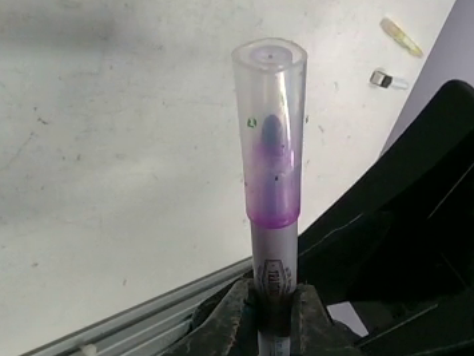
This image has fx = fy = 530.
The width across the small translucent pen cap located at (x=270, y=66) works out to 12 millimeters.
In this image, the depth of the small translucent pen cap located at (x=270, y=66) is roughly 94 millimeters.
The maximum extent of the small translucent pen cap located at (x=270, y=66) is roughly 39 millimeters.
